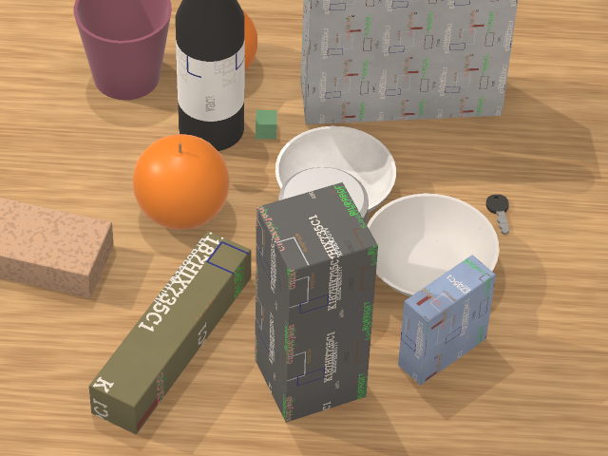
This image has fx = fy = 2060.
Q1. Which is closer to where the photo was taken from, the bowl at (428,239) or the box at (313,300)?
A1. box

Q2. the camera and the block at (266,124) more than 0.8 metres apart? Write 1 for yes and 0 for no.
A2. 1

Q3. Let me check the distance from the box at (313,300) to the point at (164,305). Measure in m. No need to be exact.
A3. 0.2

